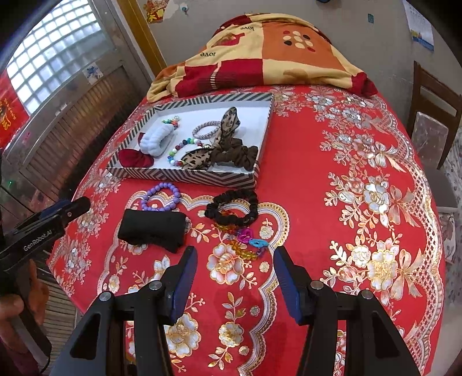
(1) Not the length, the width: how wide is the black scrunchie near x=247, y=195?
(1) 6.6 cm (2) 13.8 cm (3) 3.2 cm
Solution: 1
(2) Compute the norm of the vector from the black scrunchie near x=247, y=195 to the striped tray near x=238, y=179.
(1) 11.4 cm (2) 4.0 cm (3) 2.4 cm (4) 6.8 cm
Solution: 3
(3) What depth does the camera see the black scrunchie near x=247, y=195 at?
(1) 10.9 cm (2) 15.9 cm (3) 33.9 cm (4) 23.2 cm
Solution: 4
(4) Tell me: the white scrunchie near x=150, y=144 or the striped tray near x=238, y=179, which is nearer the camera?
(1) the striped tray (2) the white scrunchie
Solution: 1
